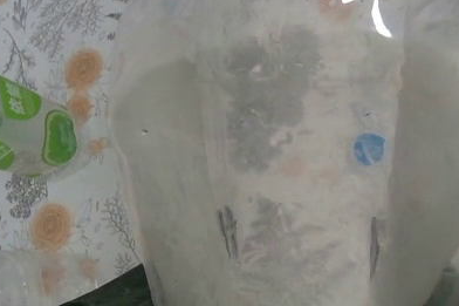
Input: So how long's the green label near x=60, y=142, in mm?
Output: In real life, the green label near x=60, y=142 is about 44 mm long.
